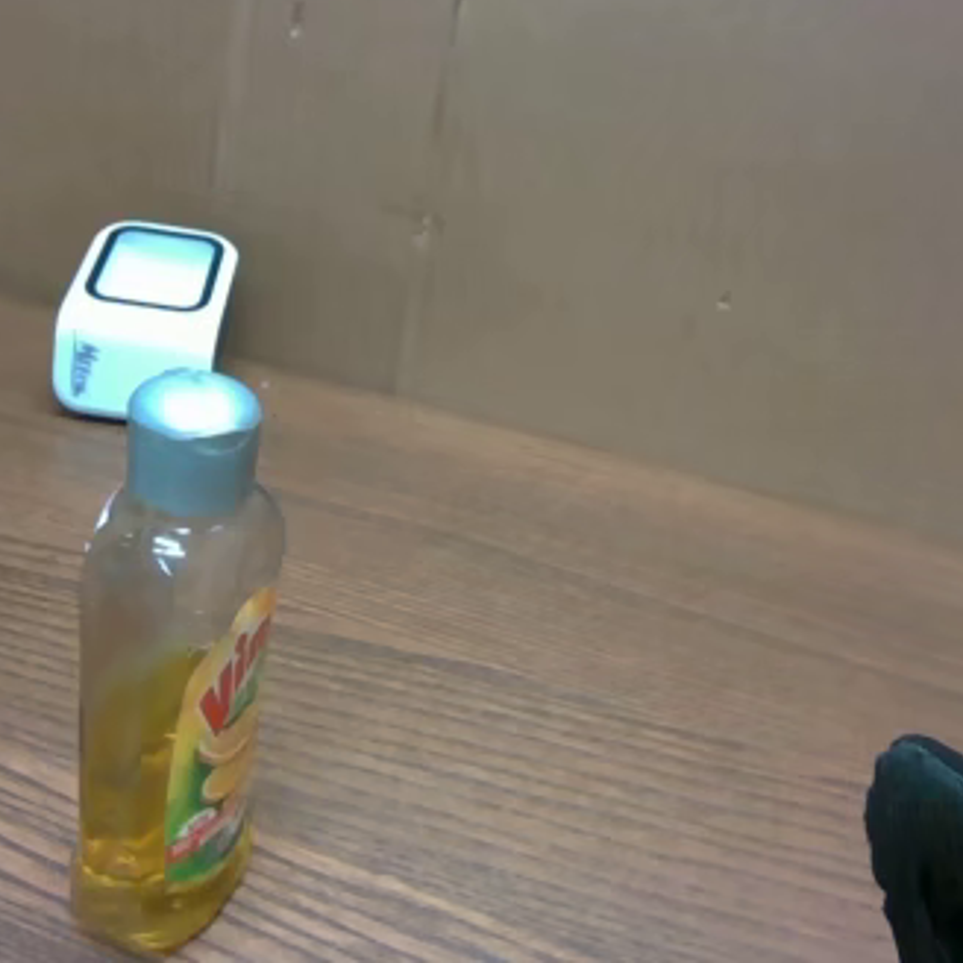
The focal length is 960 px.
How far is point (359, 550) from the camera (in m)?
0.477
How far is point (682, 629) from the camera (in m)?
0.462
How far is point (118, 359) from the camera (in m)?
0.538
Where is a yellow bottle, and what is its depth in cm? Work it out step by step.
Position in the image: (183, 556)
Opposite edges: (81, 651), (259, 670)
Span in the image = √((259 - 81)² + (670 - 651)²) = 179 px
Actual span ≈ 4.4 cm
Distance from the camera = focal length × actual span / span in the image = 960 × 4.4 / 179 = 23.6 cm
